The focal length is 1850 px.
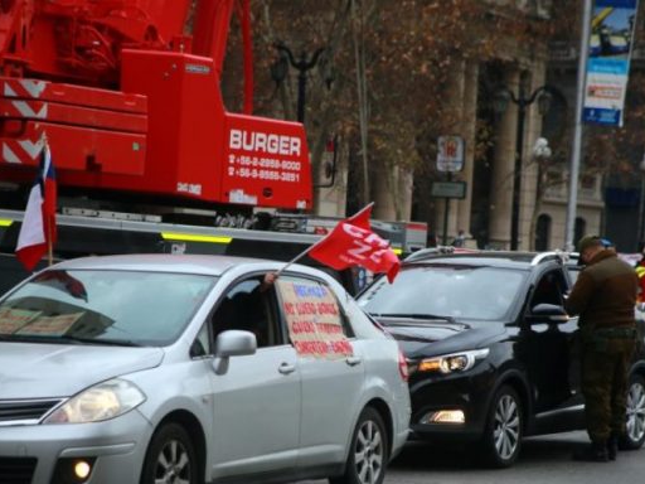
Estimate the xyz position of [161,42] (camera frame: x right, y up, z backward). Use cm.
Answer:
(-158, 197, -1821)

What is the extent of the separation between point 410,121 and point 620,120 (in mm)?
11693

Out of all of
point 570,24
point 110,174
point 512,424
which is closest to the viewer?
point 512,424

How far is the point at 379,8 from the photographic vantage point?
118 ft

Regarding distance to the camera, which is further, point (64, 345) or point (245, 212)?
point (245, 212)

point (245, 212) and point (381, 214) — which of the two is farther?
point (381, 214)

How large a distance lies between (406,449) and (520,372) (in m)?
1.68

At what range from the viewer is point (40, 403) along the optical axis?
887 cm

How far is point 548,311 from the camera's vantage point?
1381 cm

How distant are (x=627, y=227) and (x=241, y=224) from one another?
62337 millimetres

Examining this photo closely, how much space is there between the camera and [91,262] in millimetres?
10697

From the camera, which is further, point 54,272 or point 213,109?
point 213,109

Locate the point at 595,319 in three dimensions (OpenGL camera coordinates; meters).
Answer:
(2.10, -0.60, -14.22)

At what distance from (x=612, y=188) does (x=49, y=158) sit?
66137 mm

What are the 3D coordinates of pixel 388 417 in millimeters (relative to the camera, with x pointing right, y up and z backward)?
(413, -1096, -11526)

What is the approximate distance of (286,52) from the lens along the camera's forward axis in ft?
105

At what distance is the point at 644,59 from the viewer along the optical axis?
66306 millimetres

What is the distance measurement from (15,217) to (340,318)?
5559 mm

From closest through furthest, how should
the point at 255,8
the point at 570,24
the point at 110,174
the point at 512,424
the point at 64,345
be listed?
the point at 64,345 → the point at 512,424 → the point at 110,174 → the point at 255,8 → the point at 570,24

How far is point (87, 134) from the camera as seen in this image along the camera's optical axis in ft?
54.2

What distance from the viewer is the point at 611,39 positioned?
1205 inches

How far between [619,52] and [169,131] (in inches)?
573

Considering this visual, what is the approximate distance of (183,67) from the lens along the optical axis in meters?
17.4
